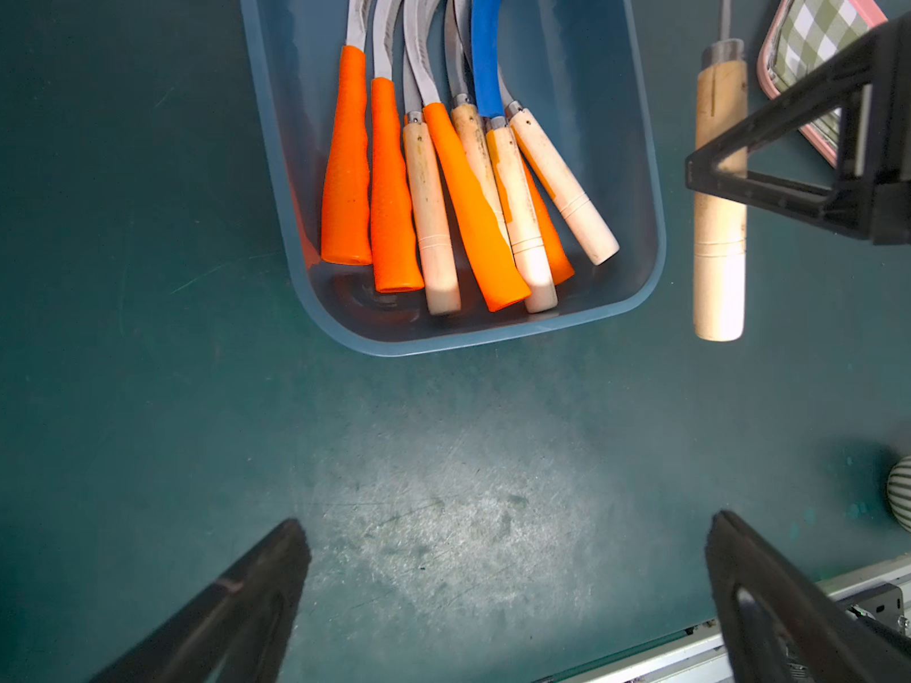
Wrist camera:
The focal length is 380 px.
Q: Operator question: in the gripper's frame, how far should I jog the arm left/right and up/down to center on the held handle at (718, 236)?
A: Right 4.4 in, then up 1.7 in.
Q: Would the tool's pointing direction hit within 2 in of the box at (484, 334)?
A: Yes.
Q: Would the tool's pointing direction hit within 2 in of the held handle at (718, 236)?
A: No.
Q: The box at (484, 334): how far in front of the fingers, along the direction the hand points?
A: 5.6 in.
